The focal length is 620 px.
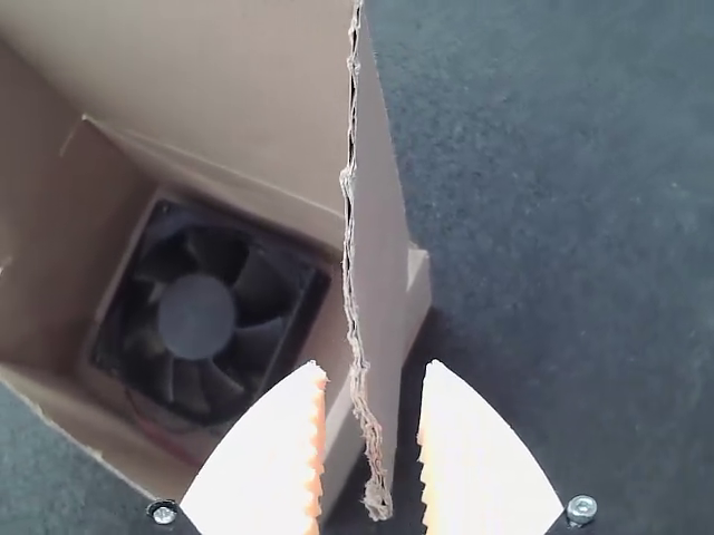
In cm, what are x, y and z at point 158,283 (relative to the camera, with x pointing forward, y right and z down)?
(29.2, -10.3, 0.1)

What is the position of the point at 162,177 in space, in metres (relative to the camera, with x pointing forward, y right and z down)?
(0.304, -0.107, -0.054)

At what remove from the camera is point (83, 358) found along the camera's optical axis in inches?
12.26

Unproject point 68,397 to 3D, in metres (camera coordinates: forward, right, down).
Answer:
(0.267, -0.147, 0.058)

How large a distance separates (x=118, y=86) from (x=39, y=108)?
0.06 m

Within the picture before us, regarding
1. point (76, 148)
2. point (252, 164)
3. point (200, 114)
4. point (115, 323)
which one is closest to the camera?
point (200, 114)

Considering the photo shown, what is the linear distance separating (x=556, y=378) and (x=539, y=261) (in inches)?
2.30

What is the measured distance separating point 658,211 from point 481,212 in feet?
0.32

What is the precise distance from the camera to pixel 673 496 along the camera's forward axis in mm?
252

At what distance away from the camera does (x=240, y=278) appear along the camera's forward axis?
28.5 centimetres

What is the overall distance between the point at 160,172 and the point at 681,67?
31.1cm

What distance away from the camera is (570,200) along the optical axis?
0.30 meters

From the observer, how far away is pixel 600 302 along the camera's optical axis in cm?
28.4

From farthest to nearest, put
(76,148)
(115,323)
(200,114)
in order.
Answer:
1. (115,323)
2. (76,148)
3. (200,114)

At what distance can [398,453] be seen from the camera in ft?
0.92

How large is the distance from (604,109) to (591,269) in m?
0.10

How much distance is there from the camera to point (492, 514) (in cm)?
10.0

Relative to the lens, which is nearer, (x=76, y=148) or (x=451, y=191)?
(x=76, y=148)

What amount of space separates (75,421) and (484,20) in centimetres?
31.2

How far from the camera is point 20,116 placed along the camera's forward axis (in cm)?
21.9

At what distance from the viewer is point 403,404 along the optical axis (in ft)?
0.93

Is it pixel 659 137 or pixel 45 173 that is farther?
pixel 659 137

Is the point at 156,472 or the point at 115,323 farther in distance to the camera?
the point at 115,323
